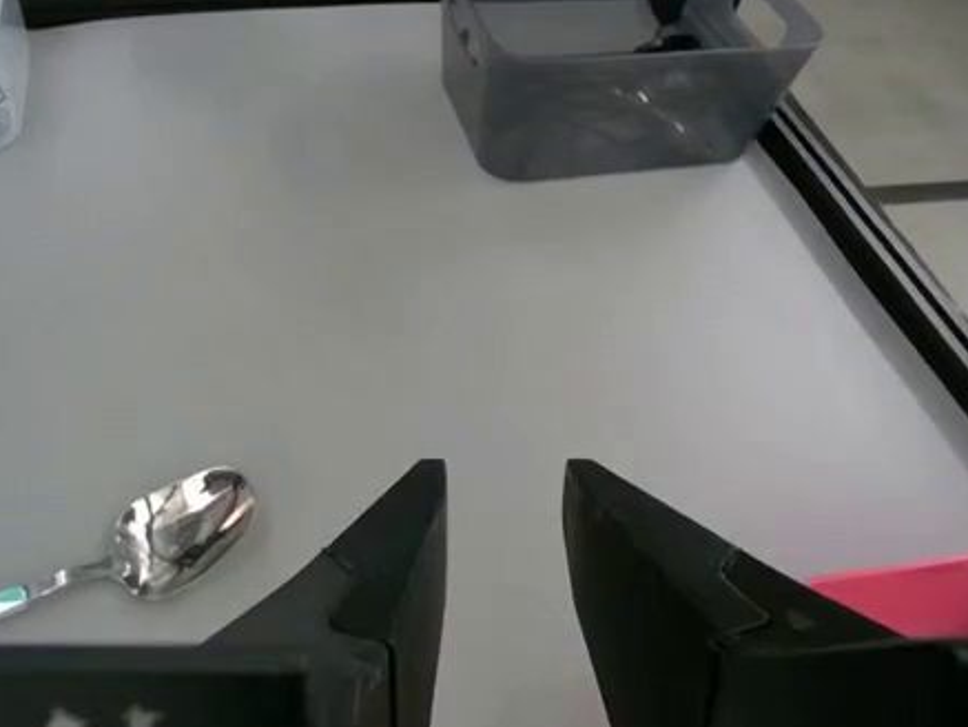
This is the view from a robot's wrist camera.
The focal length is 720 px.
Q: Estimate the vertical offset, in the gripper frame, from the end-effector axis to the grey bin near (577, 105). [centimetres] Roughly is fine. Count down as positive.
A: -5
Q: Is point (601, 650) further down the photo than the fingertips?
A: Yes
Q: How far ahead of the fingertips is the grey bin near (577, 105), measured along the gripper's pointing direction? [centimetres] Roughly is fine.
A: 31
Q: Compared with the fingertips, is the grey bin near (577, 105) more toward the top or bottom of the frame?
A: Top
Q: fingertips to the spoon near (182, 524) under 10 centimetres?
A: No
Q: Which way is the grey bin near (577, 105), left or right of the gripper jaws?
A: right
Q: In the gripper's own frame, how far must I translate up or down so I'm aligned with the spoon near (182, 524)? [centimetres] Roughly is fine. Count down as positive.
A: 9
